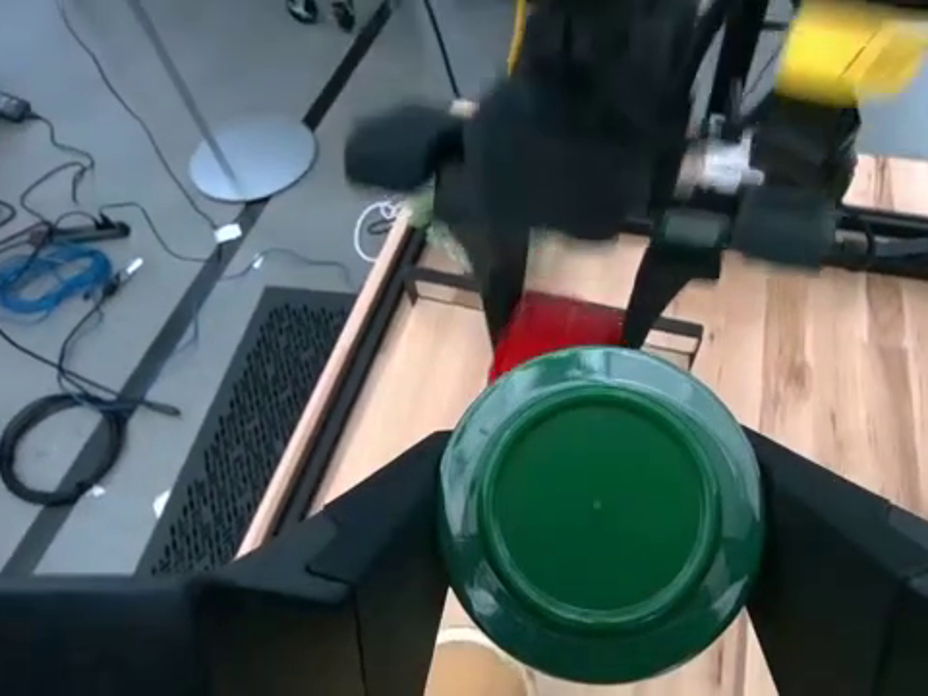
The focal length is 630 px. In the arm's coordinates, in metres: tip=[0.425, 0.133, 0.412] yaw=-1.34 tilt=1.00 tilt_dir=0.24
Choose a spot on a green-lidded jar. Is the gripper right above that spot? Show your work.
Green-lidded jar: pixel (598, 507)
Going straight down, the gripper lands at: (588, 463)
Offset right in the picture ≈ 0.000 m
Offset up in the picture ≈ -0.017 m
Picture right, in the arm's axes = (cos(yaw), sin(yaw)) = (cos(-1.34), sin(-1.34)) = (0.229, -0.973)
Picture up, in the arm's axes = (-sin(yaw), cos(yaw)) = (0.973, 0.229)
Move = offset right · picture right + offset up · picture up = 0.000 · (0.229, -0.973) + (-0.017) · (0.973, 0.229) = (-0.017, -0.004) m
Target = tip + move = (0.425, 0.133) + (-0.017, -0.004) = (0.408, 0.129) m
Length of the move = √((-0.017)² + (-0.004)²) = 0.017 m
Lined up (within 0.02 m)? 0.017 < 0.02, so yes
